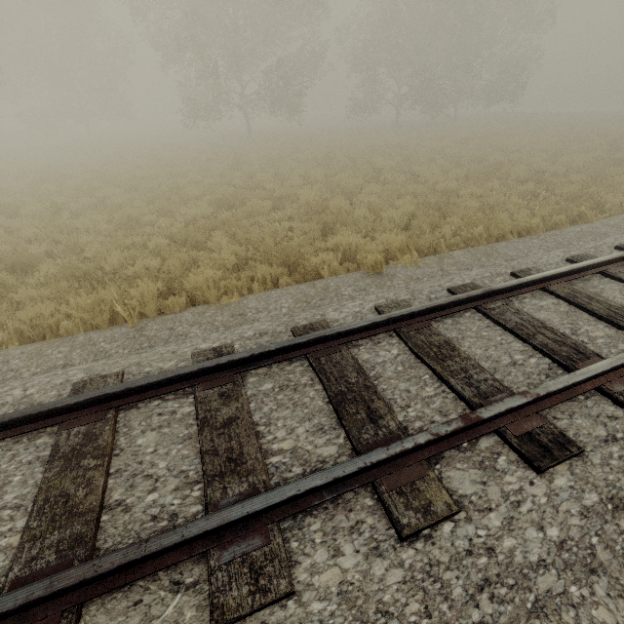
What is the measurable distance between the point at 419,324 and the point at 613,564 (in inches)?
97.8

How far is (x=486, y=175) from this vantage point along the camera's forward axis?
1180 centimetres

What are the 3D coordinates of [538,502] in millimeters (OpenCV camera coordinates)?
(1631, 1371, 2244)

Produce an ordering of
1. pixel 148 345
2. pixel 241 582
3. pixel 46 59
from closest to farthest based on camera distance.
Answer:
1. pixel 241 582
2. pixel 148 345
3. pixel 46 59

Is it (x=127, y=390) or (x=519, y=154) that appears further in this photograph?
(x=519, y=154)

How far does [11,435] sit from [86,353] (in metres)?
1.40

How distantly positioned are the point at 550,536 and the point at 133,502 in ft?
9.73

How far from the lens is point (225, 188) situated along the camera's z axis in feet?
36.6

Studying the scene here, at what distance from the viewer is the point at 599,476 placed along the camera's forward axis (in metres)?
2.39

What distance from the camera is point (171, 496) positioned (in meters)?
2.38

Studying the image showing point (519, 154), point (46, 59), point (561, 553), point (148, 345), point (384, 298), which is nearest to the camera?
point (561, 553)

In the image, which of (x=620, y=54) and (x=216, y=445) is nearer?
(x=216, y=445)

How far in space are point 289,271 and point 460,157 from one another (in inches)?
574

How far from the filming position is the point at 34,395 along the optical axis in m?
3.30

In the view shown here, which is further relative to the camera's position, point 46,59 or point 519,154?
point 46,59

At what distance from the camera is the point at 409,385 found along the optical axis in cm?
319

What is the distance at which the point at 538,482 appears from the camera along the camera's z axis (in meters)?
2.36

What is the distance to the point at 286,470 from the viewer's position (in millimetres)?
2512

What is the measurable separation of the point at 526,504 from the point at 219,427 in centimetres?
245
